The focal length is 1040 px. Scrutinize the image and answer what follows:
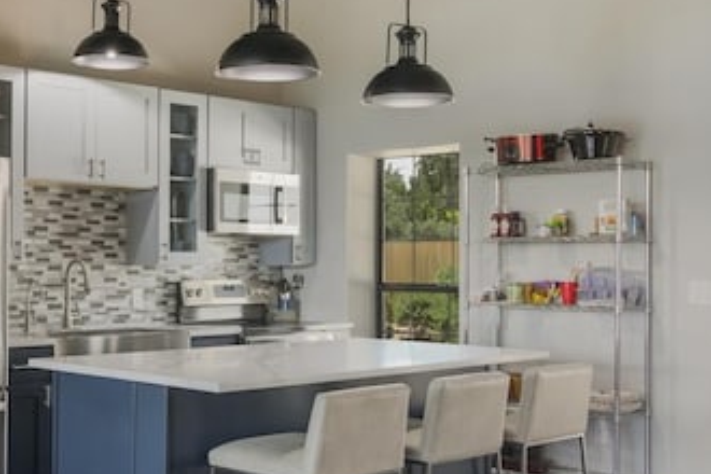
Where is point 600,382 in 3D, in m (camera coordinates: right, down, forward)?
(1.33, 0.81, 5.96)

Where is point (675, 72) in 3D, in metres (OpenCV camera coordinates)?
(1.64, -0.85, 5.70)

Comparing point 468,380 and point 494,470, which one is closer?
point 468,380

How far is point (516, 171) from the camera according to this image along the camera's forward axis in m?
6.17

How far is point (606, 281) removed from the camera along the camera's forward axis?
5.90m

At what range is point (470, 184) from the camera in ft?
21.5

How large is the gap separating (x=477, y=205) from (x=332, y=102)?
143cm

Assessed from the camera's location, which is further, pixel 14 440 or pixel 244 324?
pixel 244 324

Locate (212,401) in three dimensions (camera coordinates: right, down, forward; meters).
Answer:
(-0.54, 0.62, 3.89)

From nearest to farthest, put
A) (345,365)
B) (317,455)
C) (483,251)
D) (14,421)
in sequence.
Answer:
(317,455) → (345,365) → (14,421) → (483,251)

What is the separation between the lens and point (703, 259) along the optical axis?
5589 millimetres

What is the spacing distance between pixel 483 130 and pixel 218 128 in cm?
168

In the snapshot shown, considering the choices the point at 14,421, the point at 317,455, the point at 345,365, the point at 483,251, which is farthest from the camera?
the point at 483,251

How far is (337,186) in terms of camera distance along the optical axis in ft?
24.0

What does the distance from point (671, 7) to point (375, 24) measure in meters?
2.03

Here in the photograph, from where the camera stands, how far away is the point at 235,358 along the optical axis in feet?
14.2

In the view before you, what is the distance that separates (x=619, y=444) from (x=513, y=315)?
1002 mm

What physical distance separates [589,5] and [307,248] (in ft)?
8.14

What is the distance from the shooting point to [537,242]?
619 cm

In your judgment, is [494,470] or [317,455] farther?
[494,470]

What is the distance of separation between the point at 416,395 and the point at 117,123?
8.22 feet

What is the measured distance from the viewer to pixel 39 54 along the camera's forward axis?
20.2 feet

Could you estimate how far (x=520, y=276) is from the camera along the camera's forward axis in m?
6.35
